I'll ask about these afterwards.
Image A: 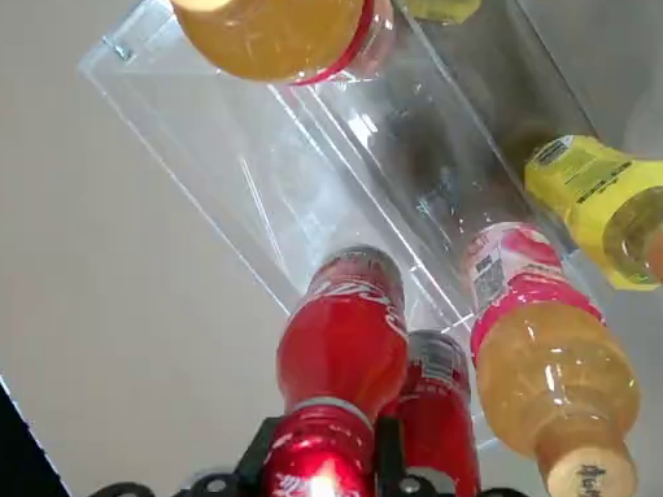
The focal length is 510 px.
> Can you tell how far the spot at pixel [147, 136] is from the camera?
43.6 centimetres
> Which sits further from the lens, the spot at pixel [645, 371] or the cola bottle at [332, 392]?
The spot at pixel [645, 371]
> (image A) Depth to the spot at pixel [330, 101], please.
42.3 centimetres
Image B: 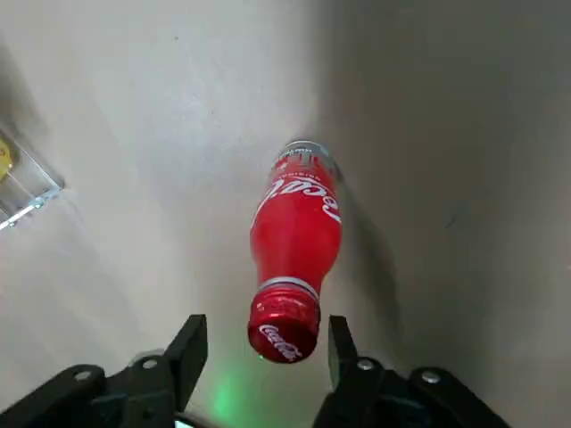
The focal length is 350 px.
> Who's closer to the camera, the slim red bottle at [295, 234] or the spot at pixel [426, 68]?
The slim red bottle at [295, 234]
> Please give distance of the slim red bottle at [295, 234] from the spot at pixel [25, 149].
28.5 centimetres
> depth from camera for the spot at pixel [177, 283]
36.2 centimetres
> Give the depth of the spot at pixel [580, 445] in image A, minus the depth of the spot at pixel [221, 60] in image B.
-9.8 centimetres
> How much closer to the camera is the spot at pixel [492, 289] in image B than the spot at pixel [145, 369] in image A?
22.5 centimetres
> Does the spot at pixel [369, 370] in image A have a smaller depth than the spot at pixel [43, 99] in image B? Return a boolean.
True
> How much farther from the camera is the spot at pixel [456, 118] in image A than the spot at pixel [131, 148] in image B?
11.2 centimetres
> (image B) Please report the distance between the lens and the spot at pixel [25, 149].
30.7 centimetres
